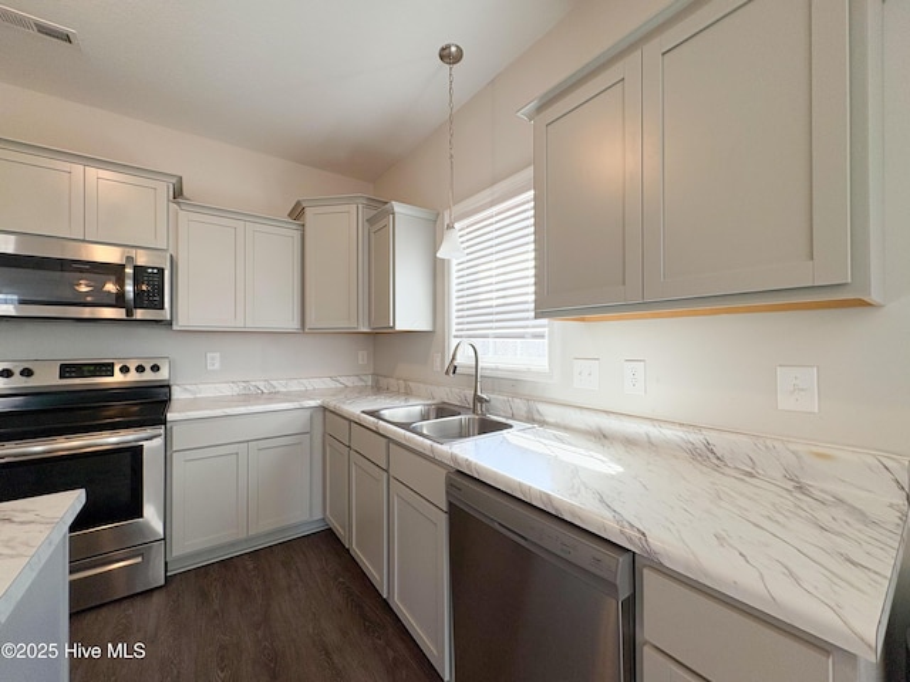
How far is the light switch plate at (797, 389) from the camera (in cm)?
102.7
